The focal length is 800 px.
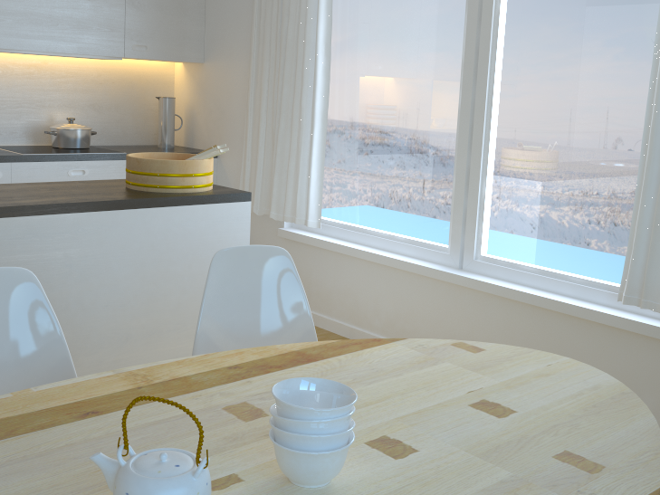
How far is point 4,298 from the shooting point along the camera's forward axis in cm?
215

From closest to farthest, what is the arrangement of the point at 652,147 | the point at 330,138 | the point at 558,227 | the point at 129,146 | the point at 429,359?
the point at 429,359 → the point at 652,147 → the point at 558,227 → the point at 330,138 → the point at 129,146

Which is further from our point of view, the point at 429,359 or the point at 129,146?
the point at 129,146

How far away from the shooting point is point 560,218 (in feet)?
11.9

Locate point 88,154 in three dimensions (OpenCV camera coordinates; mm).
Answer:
(-1470, -568, 4873)

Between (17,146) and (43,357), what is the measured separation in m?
3.31

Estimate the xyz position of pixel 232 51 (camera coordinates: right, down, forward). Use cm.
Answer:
(-65, -130, 526)

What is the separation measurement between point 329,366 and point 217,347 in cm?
63

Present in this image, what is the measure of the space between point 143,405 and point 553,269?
244 cm

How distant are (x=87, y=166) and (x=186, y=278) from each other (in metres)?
1.87

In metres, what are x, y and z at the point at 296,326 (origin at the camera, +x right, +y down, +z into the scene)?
(-0.11, 0.26, 2.63)

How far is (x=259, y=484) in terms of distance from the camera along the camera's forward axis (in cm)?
141

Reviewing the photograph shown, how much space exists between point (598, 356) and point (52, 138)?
3.57m

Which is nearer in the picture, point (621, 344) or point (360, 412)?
point (360, 412)

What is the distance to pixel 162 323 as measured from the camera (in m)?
3.32

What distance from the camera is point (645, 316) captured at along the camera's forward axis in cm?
334

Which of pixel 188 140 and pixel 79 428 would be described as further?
pixel 188 140

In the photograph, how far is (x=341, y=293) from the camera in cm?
467

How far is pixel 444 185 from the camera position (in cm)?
413

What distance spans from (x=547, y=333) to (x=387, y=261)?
0.99 m

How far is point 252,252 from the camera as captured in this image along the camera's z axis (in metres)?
2.59

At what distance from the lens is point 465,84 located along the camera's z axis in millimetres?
3924

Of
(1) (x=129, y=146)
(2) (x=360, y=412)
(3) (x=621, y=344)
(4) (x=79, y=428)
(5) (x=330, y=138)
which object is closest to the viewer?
(4) (x=79, y=428)
